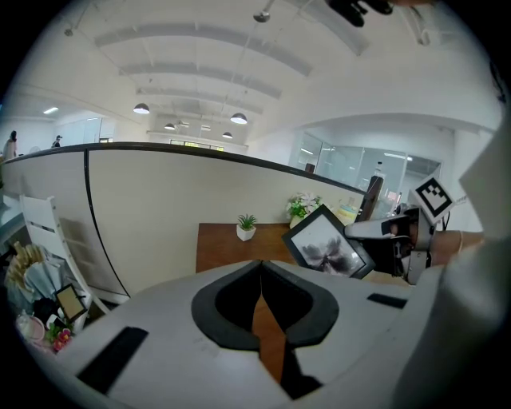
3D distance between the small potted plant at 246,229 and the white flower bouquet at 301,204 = 242mm
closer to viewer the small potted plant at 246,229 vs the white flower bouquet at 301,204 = the small potted plant
